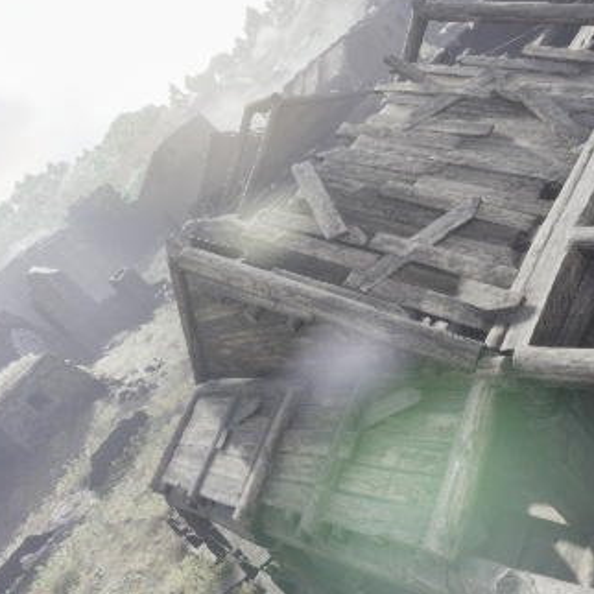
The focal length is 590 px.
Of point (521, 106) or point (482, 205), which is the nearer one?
point (482, 205)

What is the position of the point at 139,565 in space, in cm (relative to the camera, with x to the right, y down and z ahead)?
(-421, 716, 1597)

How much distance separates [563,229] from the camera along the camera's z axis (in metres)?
8.28

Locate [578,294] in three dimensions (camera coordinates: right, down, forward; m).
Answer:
(3.71, -0.04, 7.75)

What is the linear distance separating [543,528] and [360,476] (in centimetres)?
303

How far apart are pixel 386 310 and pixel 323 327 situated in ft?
3.28

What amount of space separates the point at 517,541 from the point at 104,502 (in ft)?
47.7

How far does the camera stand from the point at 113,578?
53.5ft

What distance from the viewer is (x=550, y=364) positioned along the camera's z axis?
666cm

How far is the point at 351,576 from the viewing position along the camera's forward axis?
1070 cm

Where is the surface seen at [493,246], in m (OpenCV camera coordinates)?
(2.91, -0.76, 8.69)

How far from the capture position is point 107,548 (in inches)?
689

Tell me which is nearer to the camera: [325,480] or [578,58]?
[325,480]

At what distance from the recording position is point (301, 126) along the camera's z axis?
24608 mm

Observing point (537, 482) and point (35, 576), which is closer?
point (537, 482)

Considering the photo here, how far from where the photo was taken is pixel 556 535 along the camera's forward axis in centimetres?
860

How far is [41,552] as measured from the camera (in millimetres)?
18912

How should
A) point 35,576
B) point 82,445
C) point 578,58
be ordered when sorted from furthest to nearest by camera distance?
1. point 82,445
2. point 35,576
3. point 578,58

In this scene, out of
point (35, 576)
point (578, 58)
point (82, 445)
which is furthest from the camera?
point (82, 445)

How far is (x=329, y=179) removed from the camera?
10786mm

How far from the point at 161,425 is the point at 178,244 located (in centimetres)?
1283

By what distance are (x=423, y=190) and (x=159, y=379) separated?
17.2 metres

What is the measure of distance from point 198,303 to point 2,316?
2684 cm
